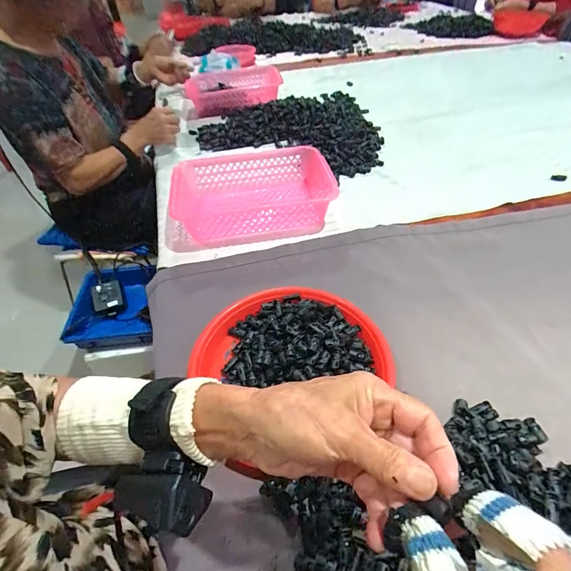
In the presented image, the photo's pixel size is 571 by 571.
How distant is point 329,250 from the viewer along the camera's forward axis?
25.28 inches

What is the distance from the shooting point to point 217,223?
64.4 centimetres

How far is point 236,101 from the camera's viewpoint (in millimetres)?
1117

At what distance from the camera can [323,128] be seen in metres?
0.931

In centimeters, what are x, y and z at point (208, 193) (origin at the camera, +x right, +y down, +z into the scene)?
(-17.9, -21.4, 81.0)

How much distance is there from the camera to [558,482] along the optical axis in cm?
34.2

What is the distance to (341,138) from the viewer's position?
88.4cm

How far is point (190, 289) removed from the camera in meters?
0.598

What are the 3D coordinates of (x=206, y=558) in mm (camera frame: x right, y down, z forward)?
(-78, 268, 342)

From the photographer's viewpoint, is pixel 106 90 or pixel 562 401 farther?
pixel 106 90

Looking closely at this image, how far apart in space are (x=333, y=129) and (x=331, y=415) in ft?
2.727

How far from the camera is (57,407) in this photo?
0.275 meters

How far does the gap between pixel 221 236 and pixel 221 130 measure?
483mm

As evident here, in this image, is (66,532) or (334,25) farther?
(334,25)

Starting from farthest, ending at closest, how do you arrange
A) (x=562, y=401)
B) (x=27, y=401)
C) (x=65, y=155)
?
(x=65, y=155)
(x=562, y=401)
(x=27, y=401)

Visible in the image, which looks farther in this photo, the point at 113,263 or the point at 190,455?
the point at 113,263

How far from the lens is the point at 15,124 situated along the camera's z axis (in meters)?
0.787

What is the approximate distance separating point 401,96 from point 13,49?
1.173 metres

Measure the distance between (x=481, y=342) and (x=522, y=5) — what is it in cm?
214.0

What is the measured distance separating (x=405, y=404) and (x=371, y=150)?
805mm

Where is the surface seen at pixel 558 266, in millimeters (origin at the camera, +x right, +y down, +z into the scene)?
(451, -31, 576)

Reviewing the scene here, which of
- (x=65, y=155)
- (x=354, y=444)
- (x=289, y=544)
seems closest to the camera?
(x=354, y=444)

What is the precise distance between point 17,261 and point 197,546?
2.037 metres
